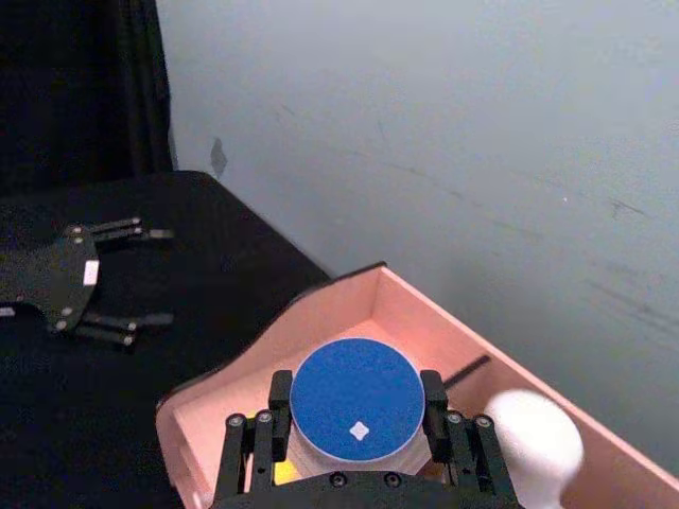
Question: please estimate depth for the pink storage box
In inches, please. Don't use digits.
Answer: fourteen inches

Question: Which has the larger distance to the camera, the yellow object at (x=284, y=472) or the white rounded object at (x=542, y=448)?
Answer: the yellow object

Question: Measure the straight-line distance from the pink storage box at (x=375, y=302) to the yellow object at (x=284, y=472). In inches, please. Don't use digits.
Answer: six inches

